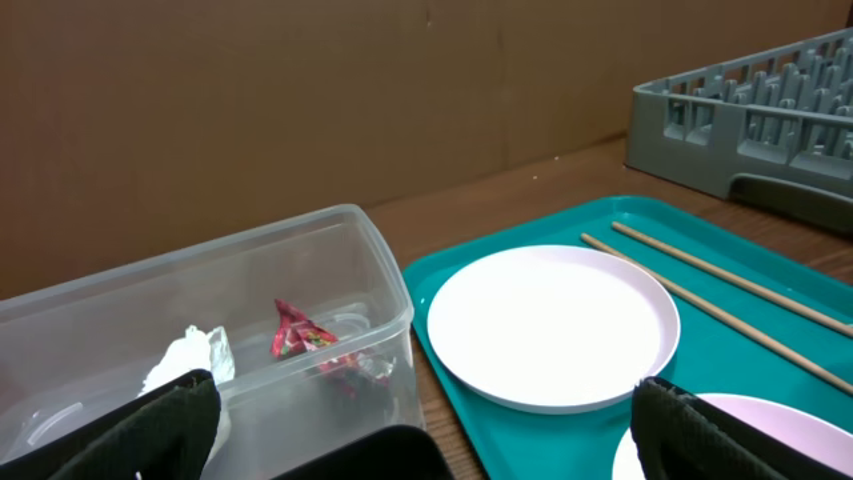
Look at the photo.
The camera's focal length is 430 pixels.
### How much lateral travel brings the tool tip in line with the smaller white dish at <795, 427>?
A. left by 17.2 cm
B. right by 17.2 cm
B

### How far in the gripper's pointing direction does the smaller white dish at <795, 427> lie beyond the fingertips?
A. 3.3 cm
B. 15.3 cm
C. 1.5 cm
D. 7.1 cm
D

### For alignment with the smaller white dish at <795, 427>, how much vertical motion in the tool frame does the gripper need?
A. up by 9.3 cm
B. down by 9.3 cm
B

